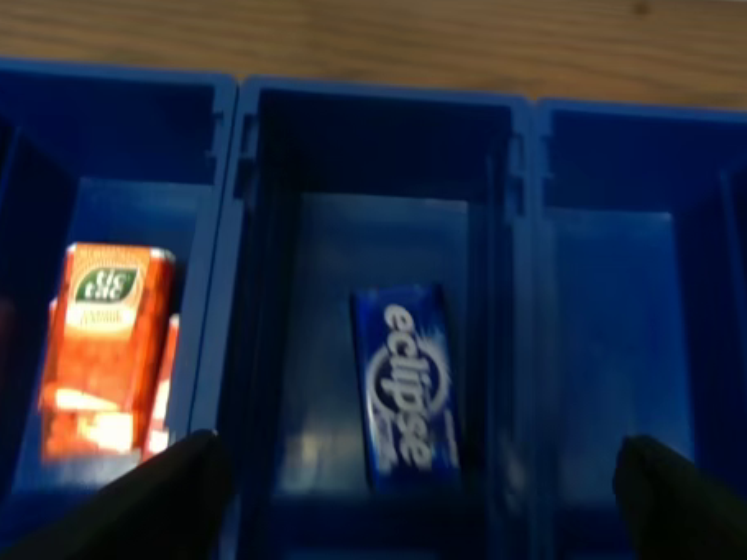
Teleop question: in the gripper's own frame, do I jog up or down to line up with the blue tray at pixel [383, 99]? up
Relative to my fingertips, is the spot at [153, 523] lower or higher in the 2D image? lower
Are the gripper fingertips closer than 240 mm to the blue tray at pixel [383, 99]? yes
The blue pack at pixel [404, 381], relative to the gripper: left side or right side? left
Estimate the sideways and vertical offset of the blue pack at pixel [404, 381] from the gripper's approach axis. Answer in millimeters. left by 11 mm and down by 64 mm
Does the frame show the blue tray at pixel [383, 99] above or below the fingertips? above
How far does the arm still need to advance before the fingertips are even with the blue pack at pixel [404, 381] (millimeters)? 91 mm
